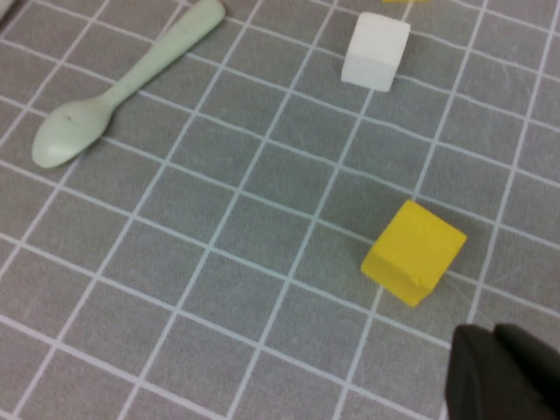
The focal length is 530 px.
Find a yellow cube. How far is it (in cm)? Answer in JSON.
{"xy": [413, 253], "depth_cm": 25.9}
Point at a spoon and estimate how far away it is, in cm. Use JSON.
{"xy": [76, 122], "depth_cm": 30.6}
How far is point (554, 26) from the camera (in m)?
0.362
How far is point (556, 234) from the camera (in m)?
0.302
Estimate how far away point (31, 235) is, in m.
0.295
